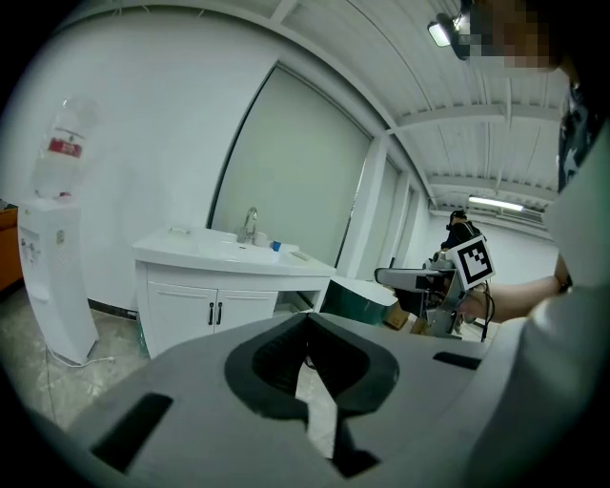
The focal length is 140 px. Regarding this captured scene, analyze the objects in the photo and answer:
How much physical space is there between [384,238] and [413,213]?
1.260m

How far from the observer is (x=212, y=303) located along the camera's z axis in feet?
1.771

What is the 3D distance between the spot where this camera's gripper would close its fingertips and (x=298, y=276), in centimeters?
66.2

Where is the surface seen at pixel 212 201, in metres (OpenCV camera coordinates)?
(-0.690, -0.308, 0.936)

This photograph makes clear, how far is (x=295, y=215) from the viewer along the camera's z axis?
4.495 feet

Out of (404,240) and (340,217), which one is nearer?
(340,217)

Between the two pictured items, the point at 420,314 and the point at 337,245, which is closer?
the point at 420,314

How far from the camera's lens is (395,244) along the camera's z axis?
7.814ft

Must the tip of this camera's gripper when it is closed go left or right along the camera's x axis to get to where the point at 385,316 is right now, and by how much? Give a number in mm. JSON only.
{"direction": "right", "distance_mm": 757}

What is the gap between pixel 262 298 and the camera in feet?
2.222

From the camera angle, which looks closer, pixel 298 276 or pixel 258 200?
pixel 298 276

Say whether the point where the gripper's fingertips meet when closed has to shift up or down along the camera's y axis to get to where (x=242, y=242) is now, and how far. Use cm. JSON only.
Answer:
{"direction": "up", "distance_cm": 5.6}

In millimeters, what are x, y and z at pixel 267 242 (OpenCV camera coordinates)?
(-304, -3, 1127)

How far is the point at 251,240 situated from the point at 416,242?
155.05 inches

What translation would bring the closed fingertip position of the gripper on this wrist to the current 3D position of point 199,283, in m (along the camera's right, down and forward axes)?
(-0.435, 0.111, 0.384)

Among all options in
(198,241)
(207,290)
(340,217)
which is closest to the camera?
(207,290)

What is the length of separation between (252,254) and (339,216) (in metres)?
1.248

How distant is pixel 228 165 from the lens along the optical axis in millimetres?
947

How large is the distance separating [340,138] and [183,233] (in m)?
1.832

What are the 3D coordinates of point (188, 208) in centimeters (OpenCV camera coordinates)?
(-75.4, -22.5, 76.4)

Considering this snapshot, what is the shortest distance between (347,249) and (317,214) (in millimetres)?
656

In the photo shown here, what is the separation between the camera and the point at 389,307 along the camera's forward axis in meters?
1.115

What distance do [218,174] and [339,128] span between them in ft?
4.911

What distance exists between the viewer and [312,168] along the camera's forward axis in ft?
4.450

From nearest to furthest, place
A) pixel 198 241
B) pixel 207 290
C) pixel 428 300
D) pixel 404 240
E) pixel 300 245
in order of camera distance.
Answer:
pixel 428 300 → pixel 207 290 → pixel 198 241 → pixel 300 245 → pixel 404 240

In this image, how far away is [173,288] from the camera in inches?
17.21

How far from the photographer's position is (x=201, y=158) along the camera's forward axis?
733 mm
